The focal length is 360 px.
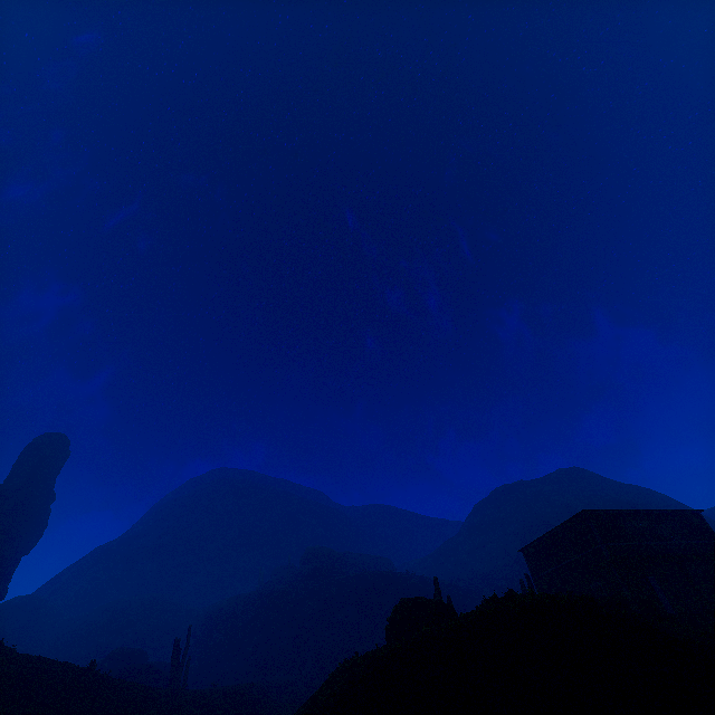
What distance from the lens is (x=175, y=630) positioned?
5438 cm

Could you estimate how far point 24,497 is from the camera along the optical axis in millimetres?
50875

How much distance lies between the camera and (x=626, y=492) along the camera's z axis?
60438 mm

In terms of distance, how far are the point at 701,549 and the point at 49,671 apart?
42823mm

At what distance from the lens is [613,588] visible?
21781 mm

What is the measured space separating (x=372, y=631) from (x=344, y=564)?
699 inches

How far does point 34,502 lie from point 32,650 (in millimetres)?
20156

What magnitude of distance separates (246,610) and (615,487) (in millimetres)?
63203

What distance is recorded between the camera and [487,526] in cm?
6575

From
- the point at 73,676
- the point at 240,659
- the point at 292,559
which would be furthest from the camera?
the point at 292,559

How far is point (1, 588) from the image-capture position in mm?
45938

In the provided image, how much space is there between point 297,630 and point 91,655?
99.4ft

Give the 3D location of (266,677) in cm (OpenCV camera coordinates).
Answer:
(-959, 3371, 3766)

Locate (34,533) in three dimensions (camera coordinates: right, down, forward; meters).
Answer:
(-47.38, 25.78, 52.38)

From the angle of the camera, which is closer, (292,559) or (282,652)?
(282,652)

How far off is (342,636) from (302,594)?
9.37 metres

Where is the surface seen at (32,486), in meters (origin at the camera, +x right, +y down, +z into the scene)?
(-48.54, 19.30, 53.47)

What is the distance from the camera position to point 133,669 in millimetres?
35031

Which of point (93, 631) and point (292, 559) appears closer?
point (93, 631)

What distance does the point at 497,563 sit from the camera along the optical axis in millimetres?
56906

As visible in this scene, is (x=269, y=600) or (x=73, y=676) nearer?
(x=73, y=676)

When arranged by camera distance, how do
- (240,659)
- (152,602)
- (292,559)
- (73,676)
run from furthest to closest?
(292,559)
(152,602)
(240,659)
(73,676)

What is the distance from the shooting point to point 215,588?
71125mm
